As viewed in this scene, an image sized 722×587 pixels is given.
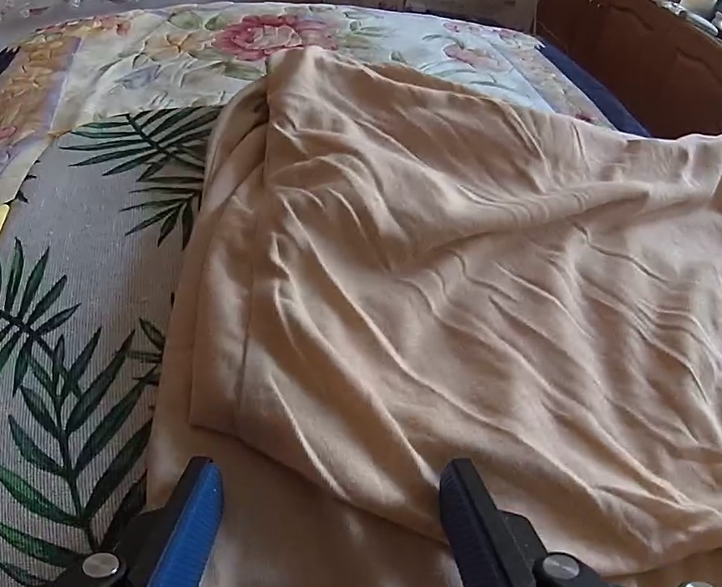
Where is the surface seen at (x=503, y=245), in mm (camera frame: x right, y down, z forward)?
(54, -19, 184)

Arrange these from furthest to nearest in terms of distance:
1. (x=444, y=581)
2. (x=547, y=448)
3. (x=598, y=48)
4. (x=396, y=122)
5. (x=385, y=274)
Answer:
(x=598, y=48) → (x=396, y=122) → (x=385, y=274) → (x=547, y=448) → (x=444, y=581)

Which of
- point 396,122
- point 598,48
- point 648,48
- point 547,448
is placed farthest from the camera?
point 598,48

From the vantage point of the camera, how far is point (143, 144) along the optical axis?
209 millimetres

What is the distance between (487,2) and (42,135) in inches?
72.25

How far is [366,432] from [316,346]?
0.086ft

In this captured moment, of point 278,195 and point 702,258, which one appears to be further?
point 702,258

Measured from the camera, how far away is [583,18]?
5.355 ft

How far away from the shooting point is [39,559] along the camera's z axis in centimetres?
9.6

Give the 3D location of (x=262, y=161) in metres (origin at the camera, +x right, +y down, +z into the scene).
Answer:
(-0.036, -0.049, 0.179)

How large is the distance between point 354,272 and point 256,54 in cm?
87.9

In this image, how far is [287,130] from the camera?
0.186 metres

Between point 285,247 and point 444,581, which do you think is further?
point 285,247

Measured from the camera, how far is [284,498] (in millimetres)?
115

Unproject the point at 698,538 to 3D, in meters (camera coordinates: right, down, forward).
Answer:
(0.103, 0.069, 0.111)

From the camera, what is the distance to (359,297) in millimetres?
152

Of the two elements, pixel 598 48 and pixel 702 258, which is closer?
pixel 702 258

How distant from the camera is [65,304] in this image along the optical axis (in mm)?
148

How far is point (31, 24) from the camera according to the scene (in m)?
1.363

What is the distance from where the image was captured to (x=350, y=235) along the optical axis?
15.9 centimetres

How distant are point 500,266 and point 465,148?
60 mm

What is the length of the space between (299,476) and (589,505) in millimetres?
80

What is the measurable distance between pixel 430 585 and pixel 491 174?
0.160 m
